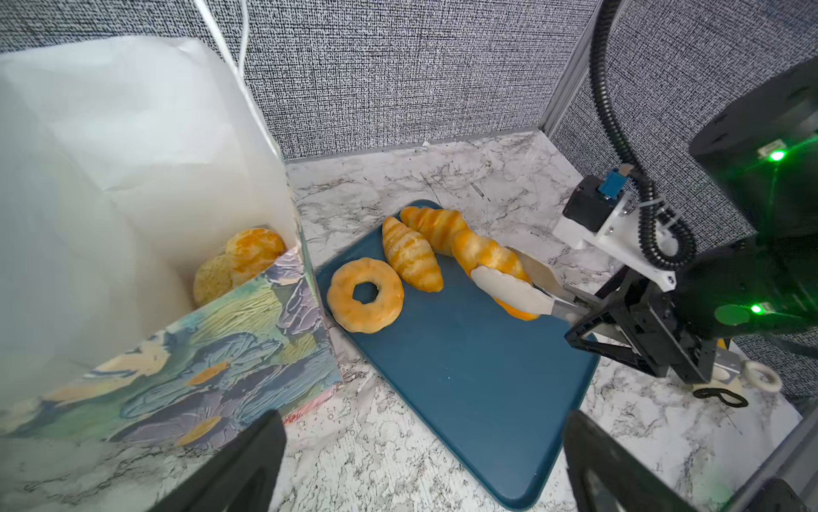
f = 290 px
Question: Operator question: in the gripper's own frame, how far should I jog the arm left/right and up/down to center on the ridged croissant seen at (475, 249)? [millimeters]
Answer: right by 66mm and down by 47mm

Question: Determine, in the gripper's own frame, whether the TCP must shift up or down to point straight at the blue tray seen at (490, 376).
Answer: down

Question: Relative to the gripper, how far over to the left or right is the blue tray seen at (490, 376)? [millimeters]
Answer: right by 96mm

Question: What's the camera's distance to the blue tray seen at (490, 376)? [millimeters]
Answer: 386mm

